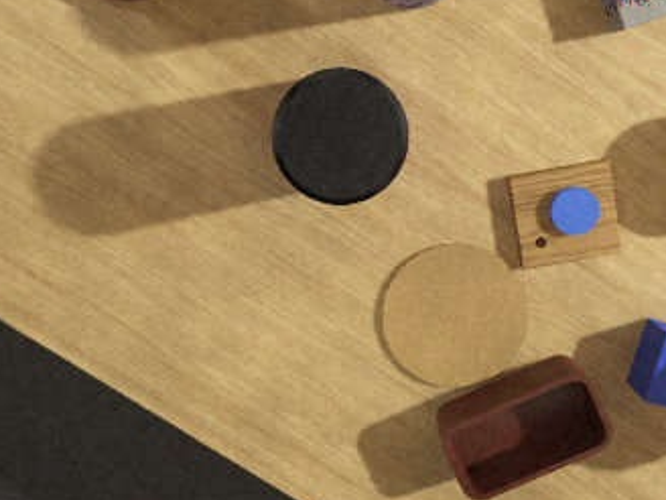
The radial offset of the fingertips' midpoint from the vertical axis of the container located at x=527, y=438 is 0.194 metres.
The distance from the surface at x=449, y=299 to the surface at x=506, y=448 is 0.114 metres.
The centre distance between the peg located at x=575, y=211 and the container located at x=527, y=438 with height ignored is 0.150 metres.
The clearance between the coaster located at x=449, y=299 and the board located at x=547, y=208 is 0.005 metres.
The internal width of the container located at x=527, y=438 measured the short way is 0.048 metres.
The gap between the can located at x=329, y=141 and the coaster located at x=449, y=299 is 0.063 metres.
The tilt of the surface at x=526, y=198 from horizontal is 0°.
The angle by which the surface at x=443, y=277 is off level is 0°.
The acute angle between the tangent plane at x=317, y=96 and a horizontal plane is 0°.
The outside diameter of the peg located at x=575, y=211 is 0.032 metres.
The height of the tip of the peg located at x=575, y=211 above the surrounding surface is 0.007 metres.
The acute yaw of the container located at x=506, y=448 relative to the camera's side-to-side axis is 25°.
